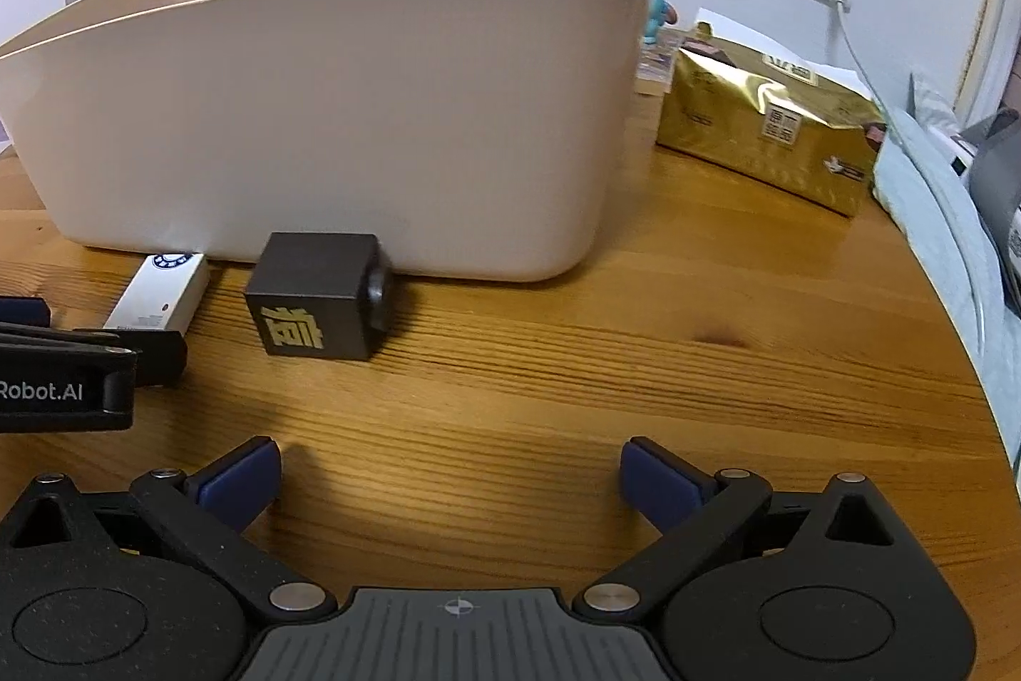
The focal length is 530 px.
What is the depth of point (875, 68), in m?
0.460
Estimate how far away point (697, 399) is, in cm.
17.3
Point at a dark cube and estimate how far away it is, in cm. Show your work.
Pixel: (321, 296)
Endpoints: (244, 294), (390, 298)
Size in pixels = √((390 − 244)² + (298 − 294)²) = 146 px
Actual size ≈ 4.8 cm
Distance from the camera = focal length × actual size ÷ size in pixels = 530 × 4.8 ÷ 146 = 17.4 cm
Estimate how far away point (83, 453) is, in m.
0.155
